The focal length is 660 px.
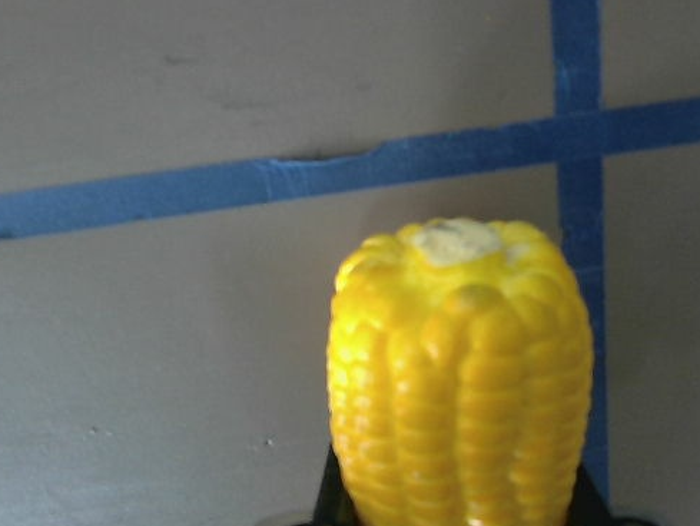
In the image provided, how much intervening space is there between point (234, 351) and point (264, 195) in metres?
0.04

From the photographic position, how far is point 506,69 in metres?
0.13

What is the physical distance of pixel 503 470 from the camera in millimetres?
112

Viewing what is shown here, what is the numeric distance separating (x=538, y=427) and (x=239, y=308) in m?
0.07

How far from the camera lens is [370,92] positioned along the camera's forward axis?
134 mm

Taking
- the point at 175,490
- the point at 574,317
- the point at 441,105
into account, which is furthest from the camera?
the point at 175,490

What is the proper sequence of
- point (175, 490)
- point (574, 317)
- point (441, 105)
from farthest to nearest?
point (175, 490) > point (441, 105) > point (574, 317)

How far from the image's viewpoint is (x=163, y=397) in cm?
16.2

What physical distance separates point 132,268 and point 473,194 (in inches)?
3.01

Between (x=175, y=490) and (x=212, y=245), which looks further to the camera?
(x=175, y=490)

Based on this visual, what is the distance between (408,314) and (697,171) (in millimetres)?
78

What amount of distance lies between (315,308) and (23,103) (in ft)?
0.24

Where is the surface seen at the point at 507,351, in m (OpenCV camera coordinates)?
(0.025, 0.014, 0.104)

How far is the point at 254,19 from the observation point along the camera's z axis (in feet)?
0.42

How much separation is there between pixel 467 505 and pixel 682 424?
79 mm

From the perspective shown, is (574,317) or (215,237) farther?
(215,237)

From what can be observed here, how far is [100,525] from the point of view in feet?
0.58

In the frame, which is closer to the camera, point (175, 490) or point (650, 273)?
point (650, 273)

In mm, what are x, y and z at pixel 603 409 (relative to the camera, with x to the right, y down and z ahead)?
(63, 36, 162)

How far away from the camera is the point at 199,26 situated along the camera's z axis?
130mm

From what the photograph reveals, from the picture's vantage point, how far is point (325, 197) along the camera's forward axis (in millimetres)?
143

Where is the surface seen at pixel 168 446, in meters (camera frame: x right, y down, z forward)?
(-0.044, 0.045, 0.167)

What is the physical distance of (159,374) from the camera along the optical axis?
0.523 feet
